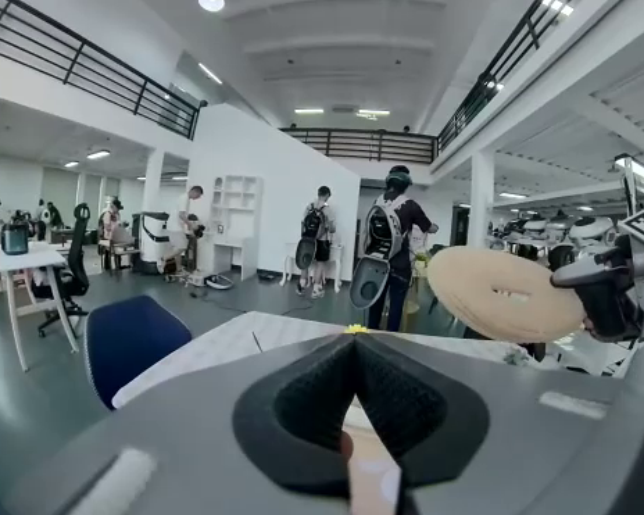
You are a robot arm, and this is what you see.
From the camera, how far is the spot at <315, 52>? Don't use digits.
four hundred seven centimetres
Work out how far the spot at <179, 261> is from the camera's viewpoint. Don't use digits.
three hundred forty-seven centimetres
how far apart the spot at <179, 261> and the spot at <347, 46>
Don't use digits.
six hundred fifteen centimetres
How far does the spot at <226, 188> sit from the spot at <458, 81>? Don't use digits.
five hundred sixty-six centimetres
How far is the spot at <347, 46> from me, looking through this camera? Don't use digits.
three hundred seventy-three centimetres
